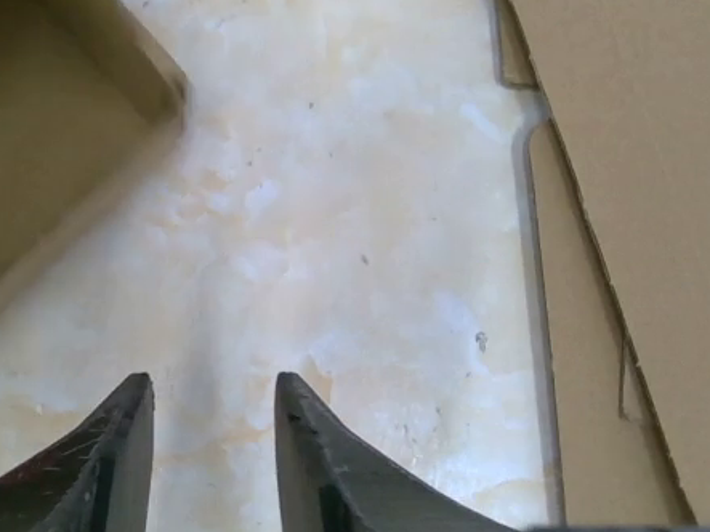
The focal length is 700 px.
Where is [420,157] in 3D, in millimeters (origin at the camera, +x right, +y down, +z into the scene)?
(20, -35, 235)

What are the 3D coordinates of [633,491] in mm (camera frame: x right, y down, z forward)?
(81, 67, 220)

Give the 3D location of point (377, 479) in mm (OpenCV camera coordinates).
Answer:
(3, 28, 91)

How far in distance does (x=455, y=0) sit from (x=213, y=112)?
0.092m

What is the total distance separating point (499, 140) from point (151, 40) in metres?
0.118

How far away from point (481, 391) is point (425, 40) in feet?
0.387

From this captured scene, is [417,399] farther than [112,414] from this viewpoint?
Yes

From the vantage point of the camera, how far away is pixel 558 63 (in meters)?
0.237

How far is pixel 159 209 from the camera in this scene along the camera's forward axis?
0.216 meters

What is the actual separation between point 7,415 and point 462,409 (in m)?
0.140

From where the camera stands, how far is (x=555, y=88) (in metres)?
0.234

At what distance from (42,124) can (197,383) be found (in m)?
0.095

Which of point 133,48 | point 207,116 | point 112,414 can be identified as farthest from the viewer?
point 207,116

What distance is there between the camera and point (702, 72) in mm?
248

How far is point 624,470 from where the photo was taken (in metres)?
0.220

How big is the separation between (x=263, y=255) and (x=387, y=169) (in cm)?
5.0

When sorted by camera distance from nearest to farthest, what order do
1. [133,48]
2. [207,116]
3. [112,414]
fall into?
[112,414], [133,48], [207,116]

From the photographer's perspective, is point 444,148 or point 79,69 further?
point 444,148

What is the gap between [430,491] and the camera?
0.089 m

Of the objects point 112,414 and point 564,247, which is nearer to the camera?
point 112,414

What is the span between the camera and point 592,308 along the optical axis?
0.745 ft

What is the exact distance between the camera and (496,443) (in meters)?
0.221

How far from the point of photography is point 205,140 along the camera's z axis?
0.224 meters
